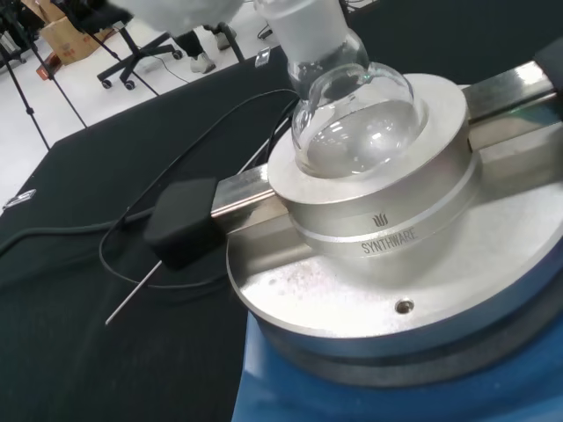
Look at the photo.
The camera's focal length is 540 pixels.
metal block visible? Answer: yes
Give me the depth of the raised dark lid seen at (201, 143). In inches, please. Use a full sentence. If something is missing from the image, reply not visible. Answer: not visible
